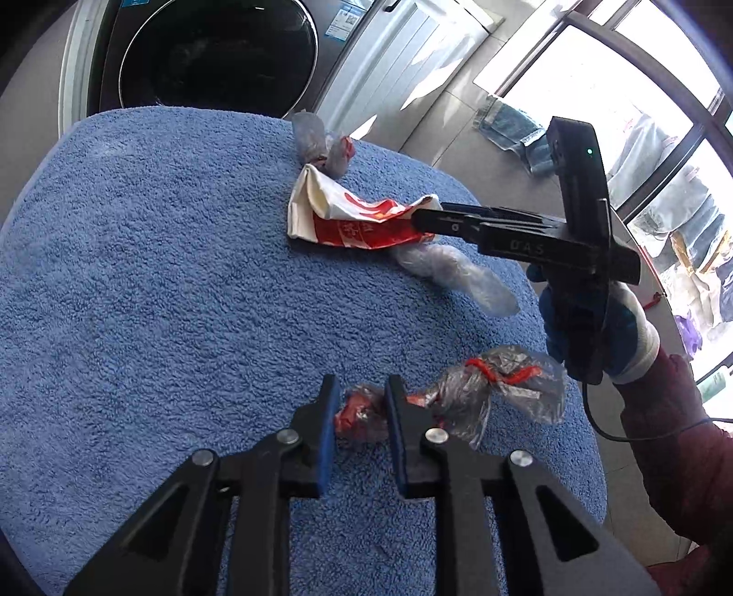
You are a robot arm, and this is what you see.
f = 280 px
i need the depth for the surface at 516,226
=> 15.4 centimetres.
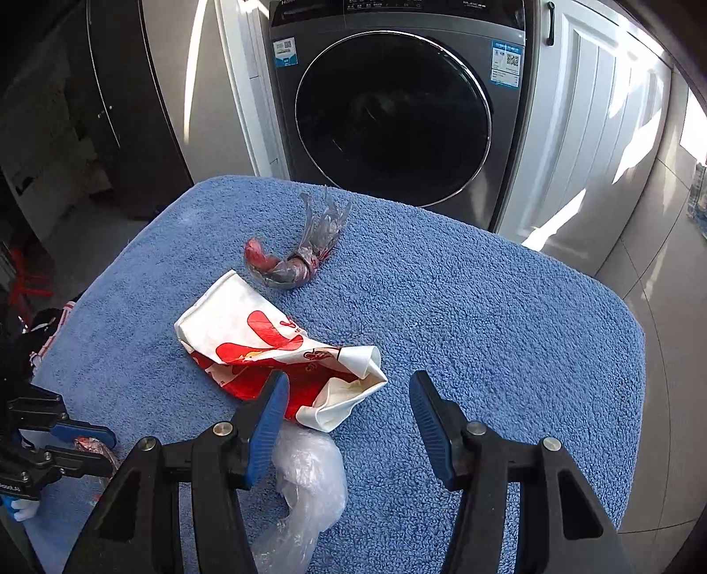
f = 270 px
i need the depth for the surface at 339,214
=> 23.8 centimetres.
